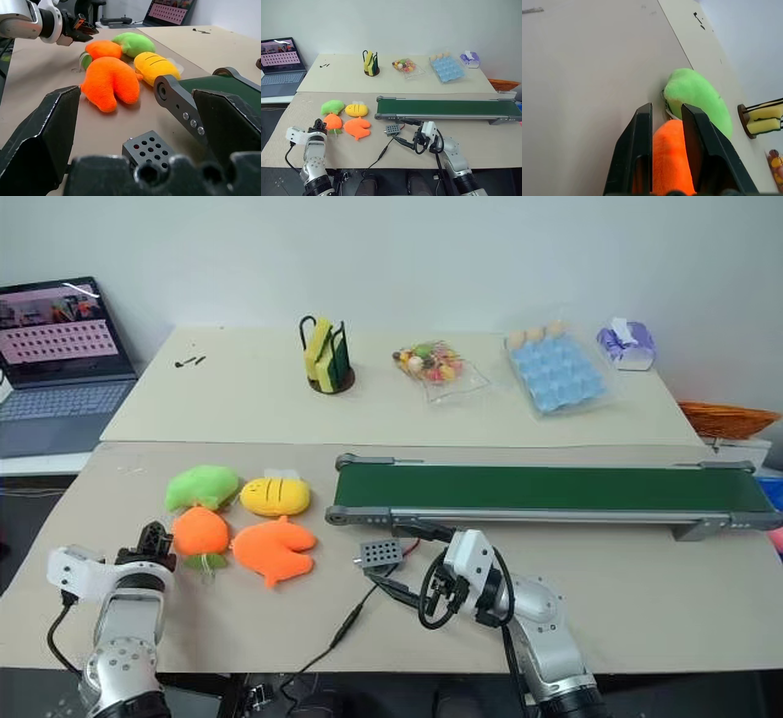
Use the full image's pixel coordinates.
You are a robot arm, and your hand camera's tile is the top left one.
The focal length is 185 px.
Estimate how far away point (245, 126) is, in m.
0.063
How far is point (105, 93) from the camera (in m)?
0.269
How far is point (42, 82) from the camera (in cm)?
32.7
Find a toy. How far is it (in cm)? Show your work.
Position in the image: (103, 49)
Edges: (79, 58), (119, 45)
Span in pixels = sqrt((119 - 79)^2 + (58 - 45)^2) = 42 px
Real span ≈ 9.2 cm
Distance from the camera = focal length * real span / span in pixels = 185 * 9.2 / 42 = 40.5 cm
